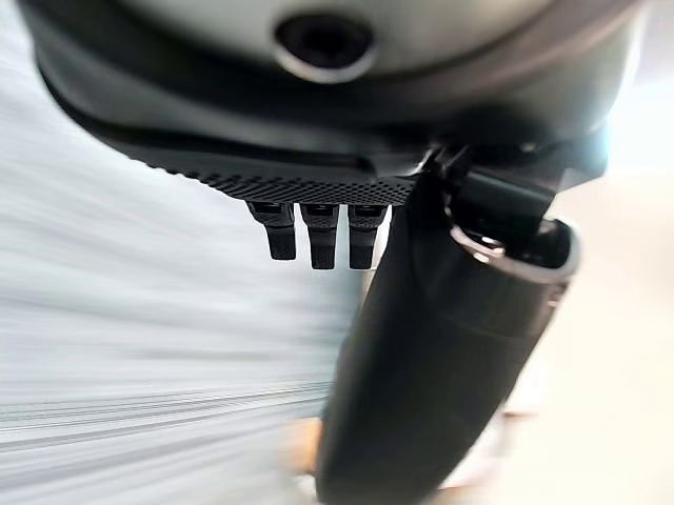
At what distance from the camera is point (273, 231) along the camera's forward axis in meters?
0.18

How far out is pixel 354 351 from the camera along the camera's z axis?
0.251 ft

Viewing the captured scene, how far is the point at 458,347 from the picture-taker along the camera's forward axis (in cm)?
6.1

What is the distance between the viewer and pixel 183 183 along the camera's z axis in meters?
0.72

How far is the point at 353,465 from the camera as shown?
8.3cm

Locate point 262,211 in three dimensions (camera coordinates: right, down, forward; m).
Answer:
(-0.040, -0.024, 0.142)

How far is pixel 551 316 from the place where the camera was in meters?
0.06

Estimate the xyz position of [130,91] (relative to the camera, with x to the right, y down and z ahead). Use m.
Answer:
(-0.034, -0.027, 0.049)

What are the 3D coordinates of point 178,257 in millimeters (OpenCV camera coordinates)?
(-393, -17, 725)

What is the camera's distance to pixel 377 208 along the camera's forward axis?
12.4 cm

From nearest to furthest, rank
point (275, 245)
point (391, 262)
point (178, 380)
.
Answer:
point (391, 262) → point (275, 245) → point (178, 380)

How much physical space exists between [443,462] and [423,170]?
0.225 feet

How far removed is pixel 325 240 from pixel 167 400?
2.489 ft

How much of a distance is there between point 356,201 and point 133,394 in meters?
0.80

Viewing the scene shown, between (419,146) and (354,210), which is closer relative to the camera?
(419,146)

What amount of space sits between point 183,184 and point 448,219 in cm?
79.1

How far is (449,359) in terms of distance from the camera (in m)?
0.06

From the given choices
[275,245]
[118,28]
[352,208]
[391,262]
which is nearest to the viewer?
[118,28]

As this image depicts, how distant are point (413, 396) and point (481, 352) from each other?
18mm

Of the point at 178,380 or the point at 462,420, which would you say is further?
the point at 178,380

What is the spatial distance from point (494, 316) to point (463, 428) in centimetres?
3.0

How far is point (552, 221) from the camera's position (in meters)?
0.06

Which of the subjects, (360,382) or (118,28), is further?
(360,382)
